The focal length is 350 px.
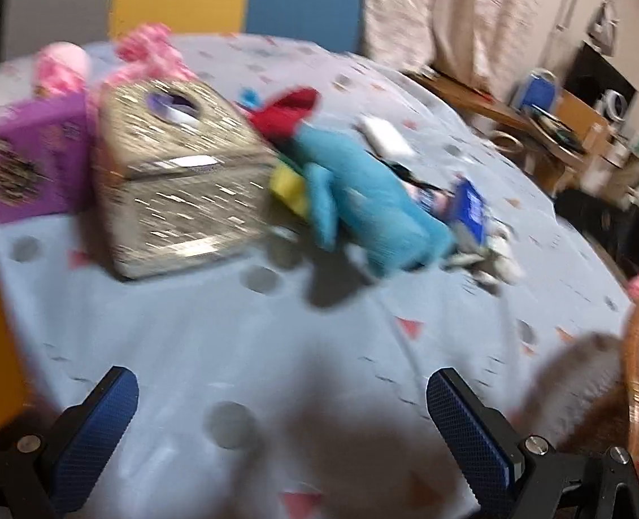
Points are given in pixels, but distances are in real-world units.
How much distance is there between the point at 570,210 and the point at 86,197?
0.36 m

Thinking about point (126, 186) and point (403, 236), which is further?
point (403, 236)

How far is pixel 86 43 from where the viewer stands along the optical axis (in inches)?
26.30

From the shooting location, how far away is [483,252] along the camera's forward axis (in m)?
0.35

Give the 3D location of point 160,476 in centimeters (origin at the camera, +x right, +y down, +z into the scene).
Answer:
(-8.6, 12.3, 15.2)

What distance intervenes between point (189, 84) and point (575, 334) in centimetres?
51.4

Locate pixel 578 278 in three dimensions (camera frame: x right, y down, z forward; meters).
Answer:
(0.423, 0.026, 0.446)

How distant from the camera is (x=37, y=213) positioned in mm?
246

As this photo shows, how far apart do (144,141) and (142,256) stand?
8.1 cm

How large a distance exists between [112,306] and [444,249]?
1.003 ft

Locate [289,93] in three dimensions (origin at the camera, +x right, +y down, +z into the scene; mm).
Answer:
(-27, -171, 327)

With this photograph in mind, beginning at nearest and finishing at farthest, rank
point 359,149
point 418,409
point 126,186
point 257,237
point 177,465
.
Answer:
1. point 177,465
2. point 126,186
3. point 418,409
4. point 257,237
5. point 359,149

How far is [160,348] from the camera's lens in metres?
0.21

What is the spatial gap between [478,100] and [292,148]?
1057mm

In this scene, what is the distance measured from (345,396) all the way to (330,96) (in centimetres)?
53.7

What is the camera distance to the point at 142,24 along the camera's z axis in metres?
0.70

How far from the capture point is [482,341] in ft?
0.97

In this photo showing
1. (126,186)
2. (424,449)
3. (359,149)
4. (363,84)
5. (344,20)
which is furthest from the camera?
(344,20)

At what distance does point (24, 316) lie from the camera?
7.30 inches

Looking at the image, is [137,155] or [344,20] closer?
[137,155]

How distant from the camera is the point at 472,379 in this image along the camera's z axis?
26.0 cm

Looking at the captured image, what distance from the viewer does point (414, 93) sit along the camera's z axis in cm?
84.9

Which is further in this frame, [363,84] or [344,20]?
[344,20]
